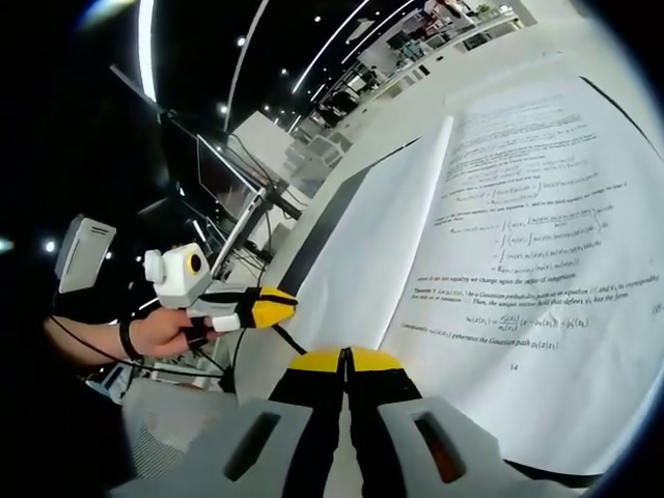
Say how much deeper pixel (x=237, y=111) sits than pixel (x=194, y=392).
approximately 328.5 centimetres
Which is farther out, pixel (x=383, y=170) or pixel (x=330, y=288)?
pixel (x=383, y=170)
How far does pixel (x=224, y=396) lie from the point of view of this shot?
approximately 24.0 centimetres
How far is pixel (x=312, y=153) located from pixel (x=330, y=288)?
approximately 348.6 centimetres
How far off is pixel (x=238, y=90) from whoever took this picture?
approximately 294.2 centimetres
